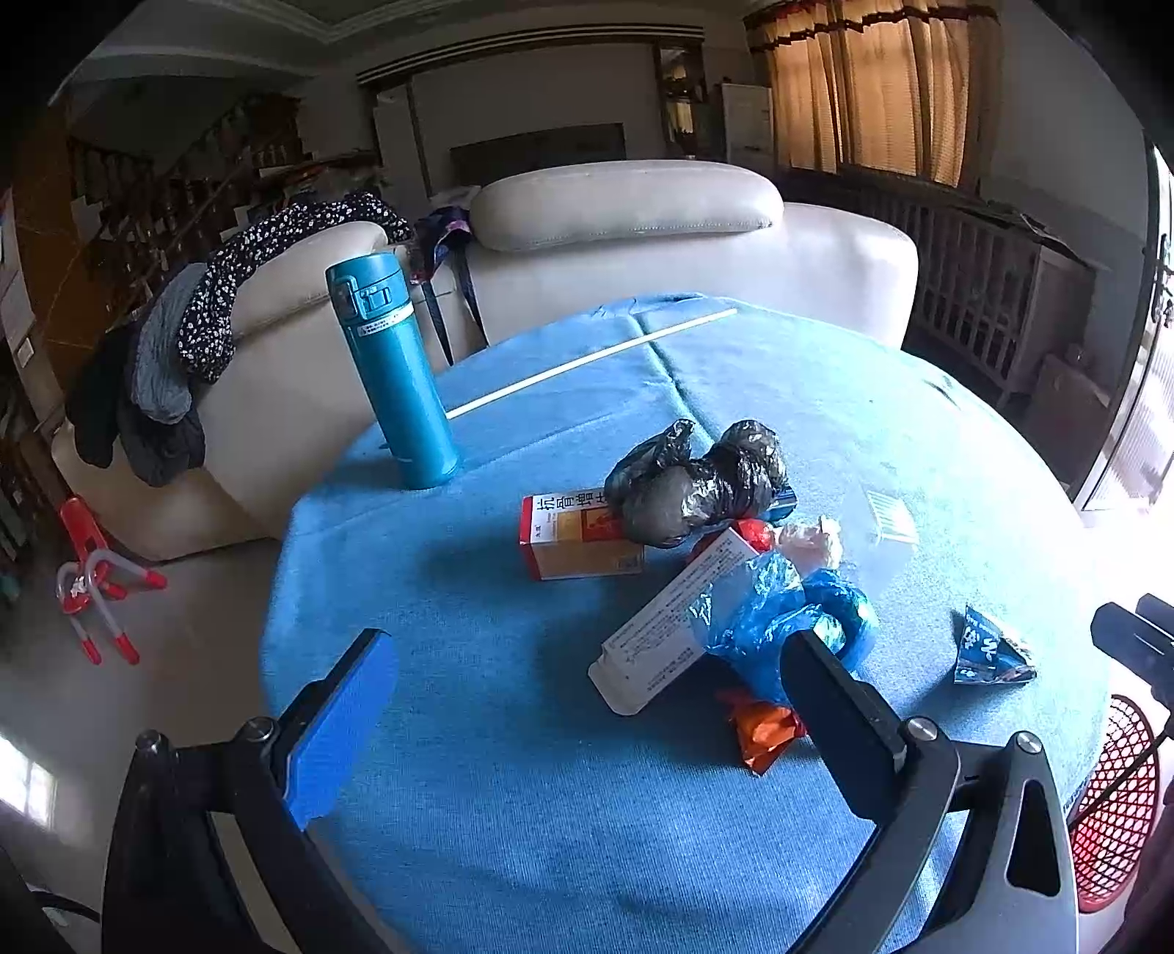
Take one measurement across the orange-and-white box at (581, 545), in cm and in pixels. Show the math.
Real span ~ 5.8 cm
Endpoints: (578, 491), (583, 576)
Span in pixels = sqrt((583 - 578)**2 + (576 - 491)**2) = 85 px
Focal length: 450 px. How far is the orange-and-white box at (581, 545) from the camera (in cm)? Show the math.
Depth = focal length * real span / span in pixels = 450 * 5.8 / 85 = 30.7 cm
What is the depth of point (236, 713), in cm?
81.0
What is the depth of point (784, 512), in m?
0.310
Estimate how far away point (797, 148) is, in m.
2.657
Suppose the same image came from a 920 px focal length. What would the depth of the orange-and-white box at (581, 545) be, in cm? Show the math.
Depth = focal length * real span / span in pixels = 920 * 5.8 / 85 = 62.8 cm
